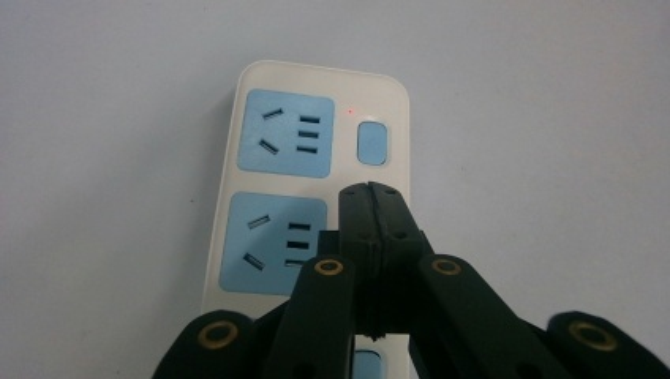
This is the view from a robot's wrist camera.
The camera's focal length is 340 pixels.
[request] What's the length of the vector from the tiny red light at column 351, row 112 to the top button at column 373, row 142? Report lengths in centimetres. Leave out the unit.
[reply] 1.5
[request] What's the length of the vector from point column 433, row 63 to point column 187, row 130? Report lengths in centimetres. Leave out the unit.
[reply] 13.0
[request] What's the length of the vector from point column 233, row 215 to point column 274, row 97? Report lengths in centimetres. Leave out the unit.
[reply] 5.0
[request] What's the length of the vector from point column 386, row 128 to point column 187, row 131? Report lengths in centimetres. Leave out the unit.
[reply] 9.0
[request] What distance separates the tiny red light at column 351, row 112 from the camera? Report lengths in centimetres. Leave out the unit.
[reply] 14.0
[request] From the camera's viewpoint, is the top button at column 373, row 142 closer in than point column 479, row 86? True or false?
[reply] True.
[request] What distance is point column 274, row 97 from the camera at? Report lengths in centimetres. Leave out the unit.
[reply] 13.6
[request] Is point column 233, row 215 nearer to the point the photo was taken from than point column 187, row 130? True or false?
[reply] True.
